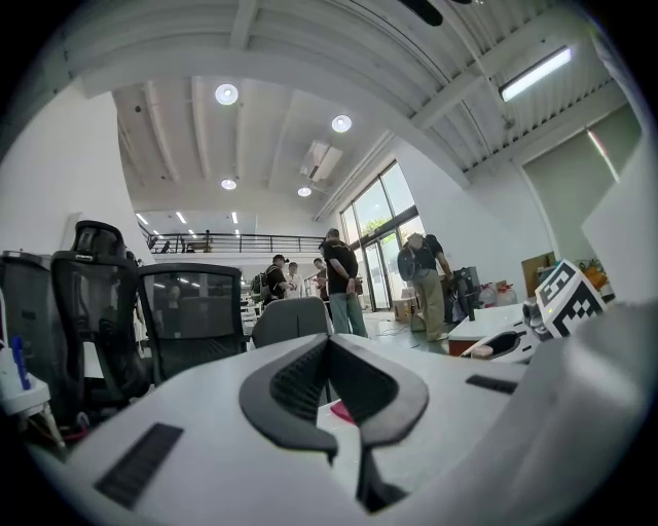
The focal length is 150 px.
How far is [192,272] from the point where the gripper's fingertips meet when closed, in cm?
69.9

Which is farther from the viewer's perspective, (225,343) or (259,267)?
(259,267)

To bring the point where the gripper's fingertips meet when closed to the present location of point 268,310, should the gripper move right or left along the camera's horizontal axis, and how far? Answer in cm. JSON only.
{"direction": "left", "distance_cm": 29.1}

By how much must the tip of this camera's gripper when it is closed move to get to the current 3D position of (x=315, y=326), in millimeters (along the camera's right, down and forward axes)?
(-80, 301, 679)

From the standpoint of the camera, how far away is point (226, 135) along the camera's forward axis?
337.4cm

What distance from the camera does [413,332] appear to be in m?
2.290

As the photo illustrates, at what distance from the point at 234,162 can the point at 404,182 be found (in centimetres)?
564.1

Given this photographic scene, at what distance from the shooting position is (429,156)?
65.95 inches

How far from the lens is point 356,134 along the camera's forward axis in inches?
158.93

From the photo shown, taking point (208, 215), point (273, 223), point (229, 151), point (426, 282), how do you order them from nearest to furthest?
1. point (426, 282)
2. point (229, 151)
3. point (208, 215)
4. point (273, 223)

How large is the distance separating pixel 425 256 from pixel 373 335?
1669 millimetres

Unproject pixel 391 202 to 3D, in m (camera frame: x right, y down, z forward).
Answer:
(1.991, -1.828, 4.566)

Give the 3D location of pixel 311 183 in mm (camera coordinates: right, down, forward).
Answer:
(-736, -3221, 6063)

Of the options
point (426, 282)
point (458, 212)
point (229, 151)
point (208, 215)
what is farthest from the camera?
point (208, 215)

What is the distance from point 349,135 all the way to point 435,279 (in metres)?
4.852

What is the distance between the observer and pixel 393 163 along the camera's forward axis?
4283mm

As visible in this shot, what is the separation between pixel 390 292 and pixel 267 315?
15.567ft

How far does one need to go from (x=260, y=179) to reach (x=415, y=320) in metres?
6.719

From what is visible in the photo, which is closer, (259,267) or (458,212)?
(458,212)

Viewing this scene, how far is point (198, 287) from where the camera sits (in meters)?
0.541

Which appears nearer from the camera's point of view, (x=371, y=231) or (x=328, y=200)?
(x=371, y=231)

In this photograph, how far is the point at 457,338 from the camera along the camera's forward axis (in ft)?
2.135

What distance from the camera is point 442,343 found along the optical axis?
60.28 inches

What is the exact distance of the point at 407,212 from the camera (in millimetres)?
3974

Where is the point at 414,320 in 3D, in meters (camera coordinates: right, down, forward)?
(1.476, 1.029, 2.354)

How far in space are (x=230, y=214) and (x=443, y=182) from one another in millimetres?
6600

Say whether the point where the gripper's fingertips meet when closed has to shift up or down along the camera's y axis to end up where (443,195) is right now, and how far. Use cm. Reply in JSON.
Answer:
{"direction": "up", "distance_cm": 147.2}
